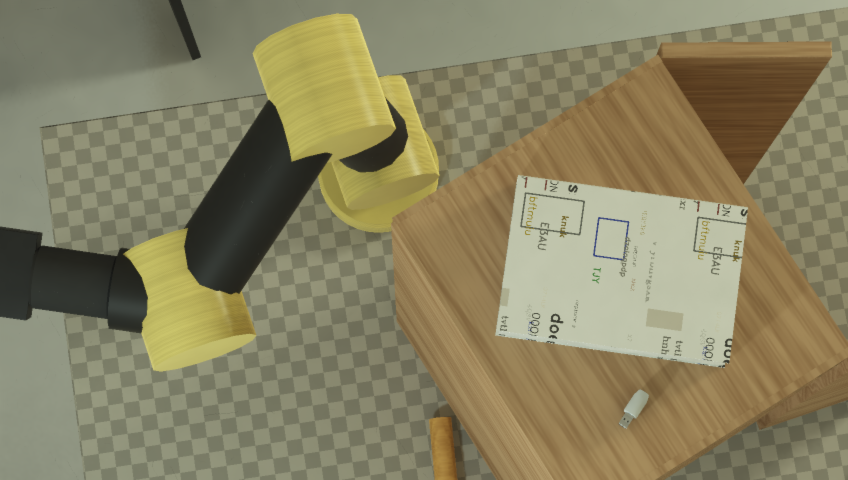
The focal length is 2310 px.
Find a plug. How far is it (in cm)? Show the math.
Pixel: (634, 408)
Edges: (622, 425), (644, 392)
Span in pixels = sqrt((644 - 622)^2 + (425 - 392)^2) = 40 px
Physical span ≈ 3.4 cm
Depth = focal length * physical span / span in pixels = 2310 * 3.4 / 40 = 196.3 cm
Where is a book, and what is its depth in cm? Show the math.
Pixel: (622, 271)
Edges: (506, 255), (737, 287)
Span in pixels = sqrt((737 - 506)^2 + (287 - 255)^2) = 233 px
Physical span ≈ 19.8 cm
Depth = focal length * physical span / span in pixels = 2310 * 19.8 / 233 = 196.3 cm
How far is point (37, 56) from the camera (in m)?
3.454
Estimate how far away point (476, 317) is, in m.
1.993
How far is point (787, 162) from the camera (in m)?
2.630
